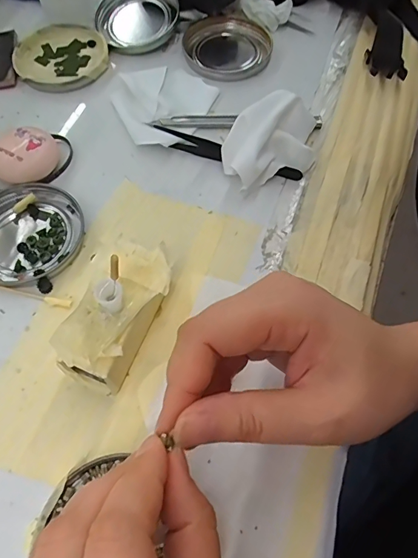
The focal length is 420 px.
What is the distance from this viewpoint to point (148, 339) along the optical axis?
0.26 metres

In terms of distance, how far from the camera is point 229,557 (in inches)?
8.15

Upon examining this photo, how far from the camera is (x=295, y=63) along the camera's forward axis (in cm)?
37.8

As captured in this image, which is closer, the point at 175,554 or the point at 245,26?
the point at 175,554

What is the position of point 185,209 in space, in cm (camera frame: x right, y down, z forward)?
(-1.7, -5.0, 30.4)

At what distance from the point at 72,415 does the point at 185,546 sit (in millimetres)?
118

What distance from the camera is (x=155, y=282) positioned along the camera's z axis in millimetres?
237

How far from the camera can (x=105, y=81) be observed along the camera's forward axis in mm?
355

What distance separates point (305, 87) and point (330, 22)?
3.65 inches

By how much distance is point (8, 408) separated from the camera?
240mm

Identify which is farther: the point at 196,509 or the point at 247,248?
the point at 247,248

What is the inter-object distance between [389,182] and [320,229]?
0.07 m

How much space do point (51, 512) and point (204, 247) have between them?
0.17m

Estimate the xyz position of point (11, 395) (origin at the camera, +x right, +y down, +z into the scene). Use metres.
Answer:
(-0.114, 0.067, 0.243)

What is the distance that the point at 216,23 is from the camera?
0.38 m

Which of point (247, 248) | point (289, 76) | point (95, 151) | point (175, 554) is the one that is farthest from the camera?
point (289, 76)

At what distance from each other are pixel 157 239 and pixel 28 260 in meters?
0.09

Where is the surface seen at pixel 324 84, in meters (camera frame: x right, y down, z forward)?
(0.098, -0.166, 0.359)

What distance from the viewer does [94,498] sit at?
5.29 inches

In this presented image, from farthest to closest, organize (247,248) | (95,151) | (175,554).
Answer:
(95,151) → (247,248) → (175,554)

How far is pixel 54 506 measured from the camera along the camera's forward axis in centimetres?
21.0

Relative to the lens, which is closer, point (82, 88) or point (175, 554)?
point (175, 554)

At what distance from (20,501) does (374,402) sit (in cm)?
18.3
